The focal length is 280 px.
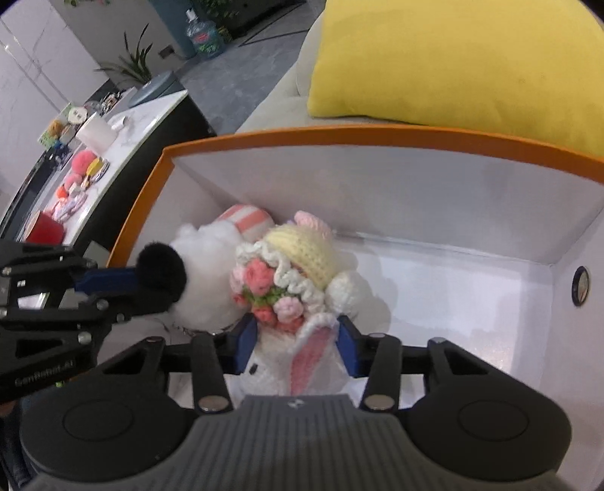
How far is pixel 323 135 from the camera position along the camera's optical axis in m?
0.13

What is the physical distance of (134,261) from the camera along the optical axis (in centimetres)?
18.2

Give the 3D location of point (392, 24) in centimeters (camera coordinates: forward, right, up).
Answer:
(20.9, 10.1, 24.4)

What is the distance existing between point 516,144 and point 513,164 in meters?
0.01

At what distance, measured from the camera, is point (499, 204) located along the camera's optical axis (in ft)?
0.39

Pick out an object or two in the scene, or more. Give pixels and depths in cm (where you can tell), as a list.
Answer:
- red cup (43,230)
- yellow cushion (472,64): 17.6 cm
- flower crown (271,294)

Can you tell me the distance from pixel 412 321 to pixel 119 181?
0.66 meters

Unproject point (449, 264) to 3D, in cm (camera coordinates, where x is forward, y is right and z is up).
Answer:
(18.0, 10.9, -0.6)

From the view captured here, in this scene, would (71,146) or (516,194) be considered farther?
(71,146)

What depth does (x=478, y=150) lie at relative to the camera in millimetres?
94

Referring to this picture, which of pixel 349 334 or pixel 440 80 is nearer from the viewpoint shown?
pixel 349 334

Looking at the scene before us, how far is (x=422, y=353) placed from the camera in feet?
0.27

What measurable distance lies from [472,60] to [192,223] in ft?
0.97

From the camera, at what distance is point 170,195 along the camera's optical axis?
202 millimetres

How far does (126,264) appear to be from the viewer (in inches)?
6.96

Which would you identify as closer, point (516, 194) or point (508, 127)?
point (516, 194)

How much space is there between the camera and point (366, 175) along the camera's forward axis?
144 mm

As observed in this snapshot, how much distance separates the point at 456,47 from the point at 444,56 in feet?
0.06
